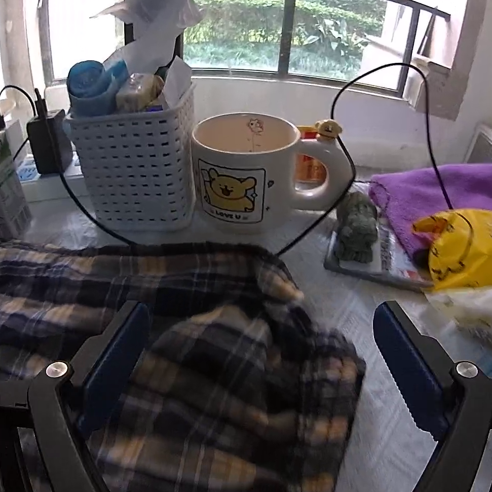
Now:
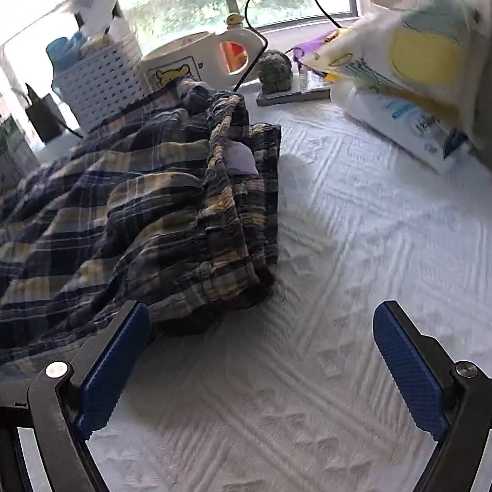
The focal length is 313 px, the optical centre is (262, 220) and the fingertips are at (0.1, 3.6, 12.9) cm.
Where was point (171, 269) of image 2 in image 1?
out of view
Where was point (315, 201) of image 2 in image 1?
[375, 467]
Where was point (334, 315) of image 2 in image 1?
out of view
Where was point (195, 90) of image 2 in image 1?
[294, 316]
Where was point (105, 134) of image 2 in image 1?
[133, 277]
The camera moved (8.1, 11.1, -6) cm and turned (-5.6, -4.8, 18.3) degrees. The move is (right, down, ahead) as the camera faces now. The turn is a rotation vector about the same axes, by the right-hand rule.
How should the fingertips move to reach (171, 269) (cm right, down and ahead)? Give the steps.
In image 1: out of view, so can't triangulate
Depth by eye ≈ 13.4 cm
Right of the camera ≈ -4.1 cm
Down from the camera ≈ 2.2 cm
Offset = (right, down, depth) - fingertips = (-4.1, 2.2, 13.4) - (0.1, 3.6, 12.9) = (-4.2, -1.4, 0.5) cm
Between the fingers? maybe
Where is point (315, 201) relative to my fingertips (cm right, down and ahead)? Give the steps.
In image 1: (375, 467)
Lens distortion: too large to triangulate
Depth by eye ≈ 19.0 cm
Right of the camera = (x - centre x) × depth / focal length = (315 - 262) × 19.0 / 313 = 3.2 cm
Down from the camera = (y - centre y) × depth / focal length = (201 - 220) × 19.0 / 313 = -1.2 cm
Offset = (right, down, depth) - fingertips = (3.2, -1.2, 19.0) - (0.1, 3.6, 12.9) = (3.1, -4.8, 6.1) cm
Between the fingers? no
